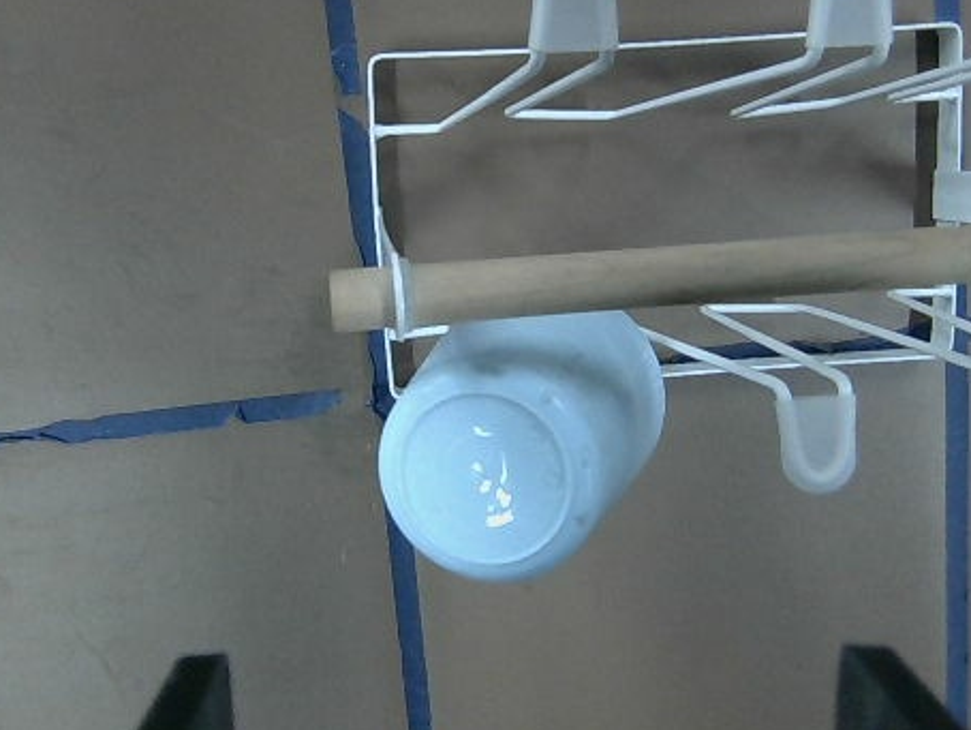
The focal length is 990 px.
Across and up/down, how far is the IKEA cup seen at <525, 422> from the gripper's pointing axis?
0.3 centimetres to the right, 2.9 centimetres up
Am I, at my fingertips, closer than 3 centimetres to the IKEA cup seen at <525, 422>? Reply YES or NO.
NO
